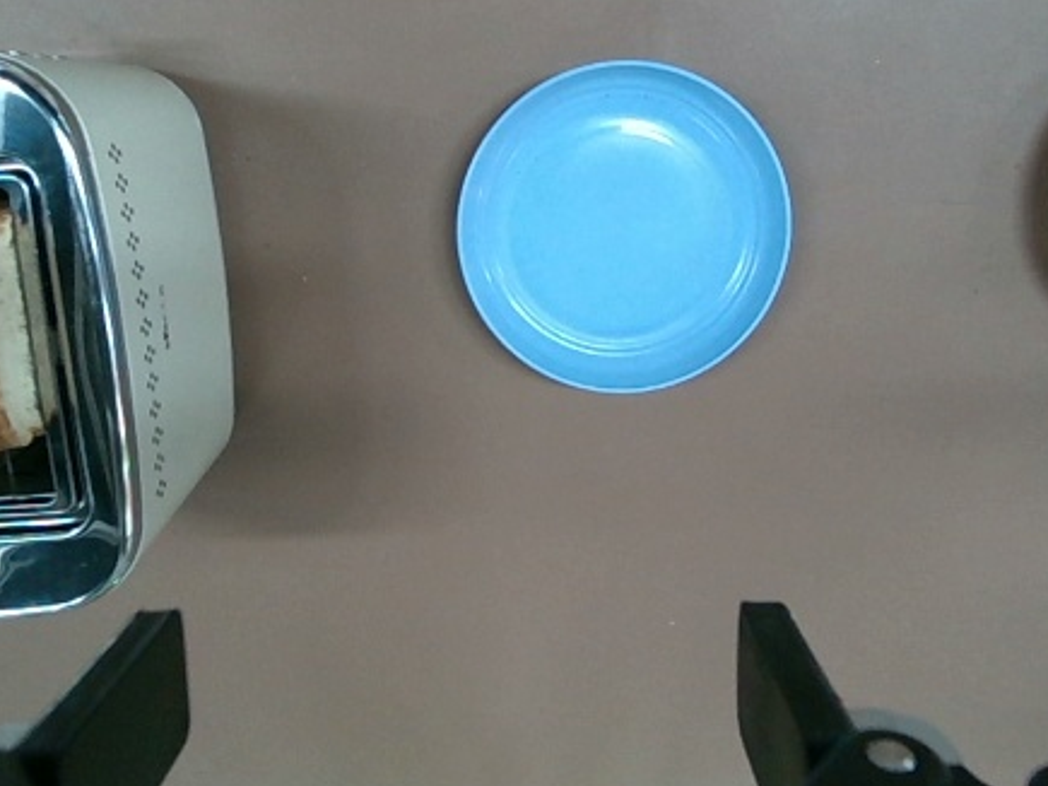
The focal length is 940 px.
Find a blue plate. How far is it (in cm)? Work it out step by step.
Pixel: (625, 215)
Edges: (458, 226), (791, 226)
Apparent span = 791 - 458 = 333 px
Real span ~ 19.7 cm
Depth = focal length * real span / apparent span = 940 * 19.7 / 333 = 55.6 cm
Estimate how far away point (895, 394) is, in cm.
60.1
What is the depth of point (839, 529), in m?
0.617
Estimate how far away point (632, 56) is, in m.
0.554
